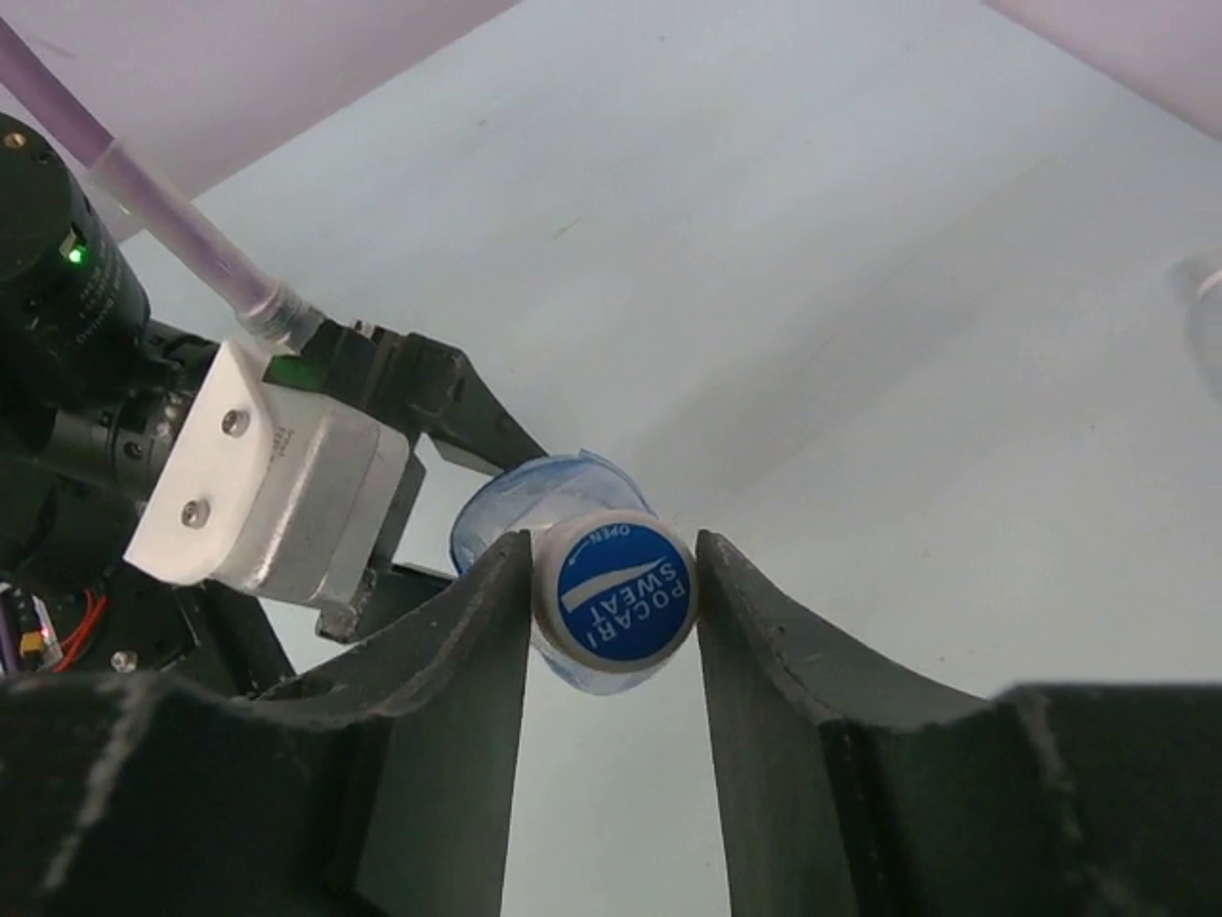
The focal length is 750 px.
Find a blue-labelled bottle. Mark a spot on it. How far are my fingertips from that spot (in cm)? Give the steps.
Where the fingertips would meet: at (613, 547), depth ≈ 14.9 cm
Blue-labelled bottle: at (613, 600), depth ≈ 12.8 cm
Ahead = object depth - fingertip depth = 12.8 - 14.9 = -2.1 cm
Right of the fingertips ≈ 0.0 cm
Down from the fingertips ≈ 0.7 cm
Total distance = √(ahead² + right² + down²) = √((-2.1)² + 0.0² + 0.7²) = 2.2 cm
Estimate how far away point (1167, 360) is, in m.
0.45
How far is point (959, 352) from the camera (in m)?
0.47
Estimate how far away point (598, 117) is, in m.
0.59
